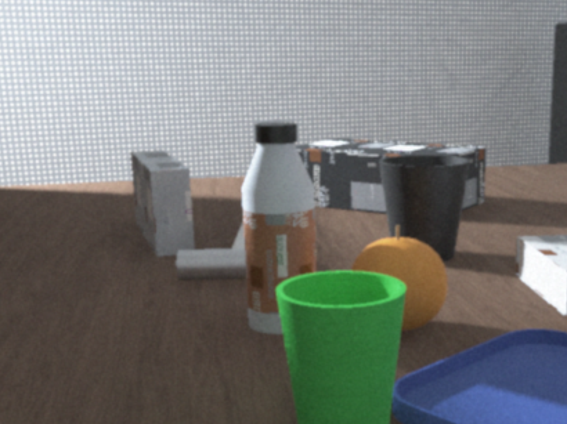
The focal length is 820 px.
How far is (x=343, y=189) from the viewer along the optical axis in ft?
3.44

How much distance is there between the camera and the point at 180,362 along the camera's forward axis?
0.55m

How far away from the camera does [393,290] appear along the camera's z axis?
1.381 ft

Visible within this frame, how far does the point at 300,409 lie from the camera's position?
411mm

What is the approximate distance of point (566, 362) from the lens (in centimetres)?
50.8

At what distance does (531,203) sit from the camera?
106.1cm

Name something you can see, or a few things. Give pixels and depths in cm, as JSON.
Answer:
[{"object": "cup", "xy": [342, 358], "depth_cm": 38.8}, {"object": "box", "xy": [162, 202], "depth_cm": 83.0}]

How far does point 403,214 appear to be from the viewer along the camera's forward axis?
0.77 metres

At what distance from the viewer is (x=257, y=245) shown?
589 mm

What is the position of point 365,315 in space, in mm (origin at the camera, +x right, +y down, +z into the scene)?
(38, 49, 382)

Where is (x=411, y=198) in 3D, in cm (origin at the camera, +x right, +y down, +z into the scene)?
(11.9, -1.3, 76.0)
